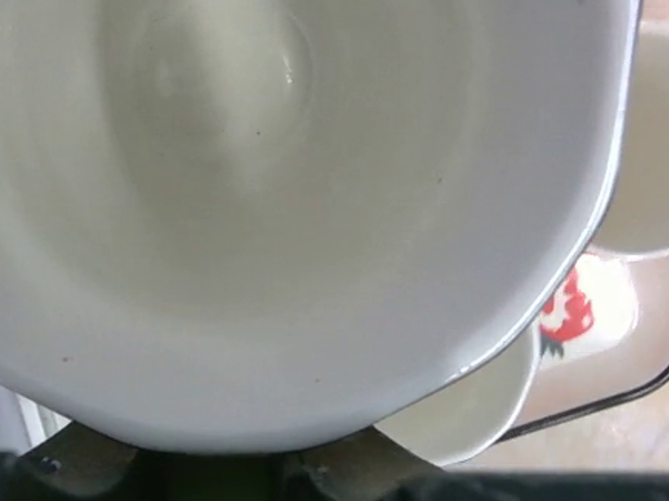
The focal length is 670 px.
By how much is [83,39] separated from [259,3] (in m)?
0.025

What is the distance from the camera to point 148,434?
0.231 feet

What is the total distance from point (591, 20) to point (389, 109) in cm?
2.5

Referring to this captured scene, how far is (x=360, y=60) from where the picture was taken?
9.1cm

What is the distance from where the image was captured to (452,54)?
8.2 centimetres

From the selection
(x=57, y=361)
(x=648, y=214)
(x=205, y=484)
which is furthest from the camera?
(x=648, y=214)

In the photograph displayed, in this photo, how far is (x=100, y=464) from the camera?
71 mm

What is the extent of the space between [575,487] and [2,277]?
0.063 metres

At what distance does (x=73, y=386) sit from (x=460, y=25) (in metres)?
0.060

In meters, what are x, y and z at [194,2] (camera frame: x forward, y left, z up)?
(0.092, 0.020, 0.035)

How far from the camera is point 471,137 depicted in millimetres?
81

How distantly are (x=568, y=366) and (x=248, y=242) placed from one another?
0.308 metres

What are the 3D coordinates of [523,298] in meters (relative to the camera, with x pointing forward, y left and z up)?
(0.075, -0.020, -0.005)

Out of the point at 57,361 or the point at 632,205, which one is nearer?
the point at 57,361

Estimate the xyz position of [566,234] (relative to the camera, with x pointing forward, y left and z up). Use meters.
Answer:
(0.074, -0.024, 0.002)

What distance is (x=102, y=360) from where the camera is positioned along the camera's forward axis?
7.3cm

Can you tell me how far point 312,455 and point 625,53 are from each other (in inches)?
2.19

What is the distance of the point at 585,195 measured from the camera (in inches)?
2.91

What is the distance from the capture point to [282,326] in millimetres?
80

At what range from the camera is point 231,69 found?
3.72 inches

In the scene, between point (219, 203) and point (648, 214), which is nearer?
point (219, 203)

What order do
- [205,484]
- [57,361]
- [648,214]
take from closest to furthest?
[57,361], [205,484], [648,214]

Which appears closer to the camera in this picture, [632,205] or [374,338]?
[374,338]
